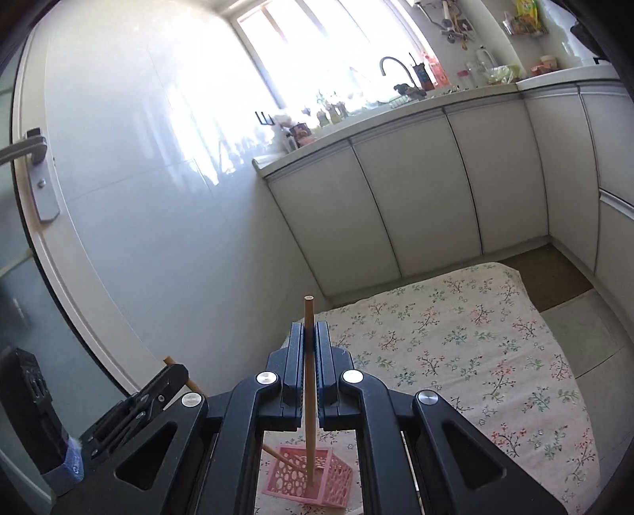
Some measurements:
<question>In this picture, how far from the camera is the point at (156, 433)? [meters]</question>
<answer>Roughly 0.050 meters.</answer>
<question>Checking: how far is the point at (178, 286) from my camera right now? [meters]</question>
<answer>Roughly 0.531 meters.</answer>
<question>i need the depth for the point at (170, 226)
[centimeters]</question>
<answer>Roughly 54.8 centimeters.</answer>
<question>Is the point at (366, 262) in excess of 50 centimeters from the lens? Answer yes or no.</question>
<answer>Yes.</answer>
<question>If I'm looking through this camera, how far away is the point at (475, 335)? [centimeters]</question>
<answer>Roughly 36.5 centimeters.</answer>
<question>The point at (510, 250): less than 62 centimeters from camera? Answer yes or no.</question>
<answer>No.</answer>
